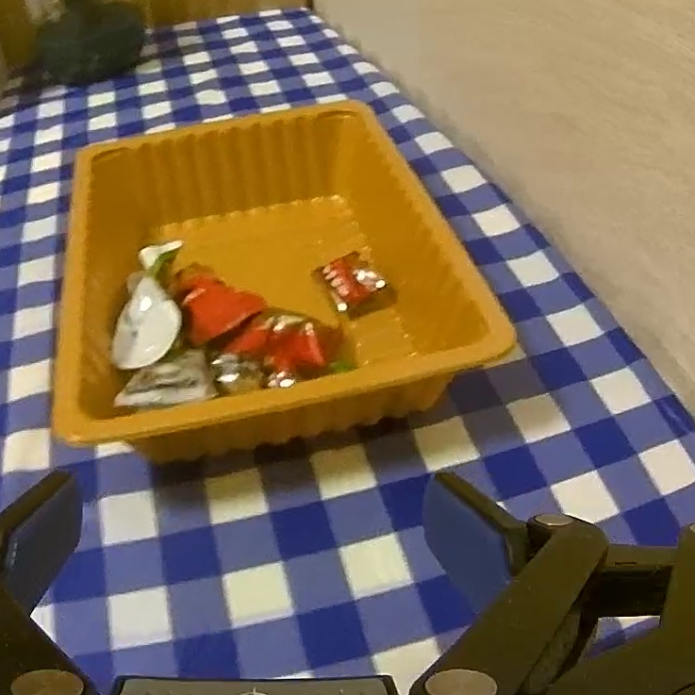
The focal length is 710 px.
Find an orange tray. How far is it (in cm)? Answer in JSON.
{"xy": [267, 196], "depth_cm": 52.2}
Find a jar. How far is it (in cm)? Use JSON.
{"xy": [90, 25], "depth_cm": 70.3}
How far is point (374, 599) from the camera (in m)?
0.29
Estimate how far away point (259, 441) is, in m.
0.35
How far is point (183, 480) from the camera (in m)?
0.35
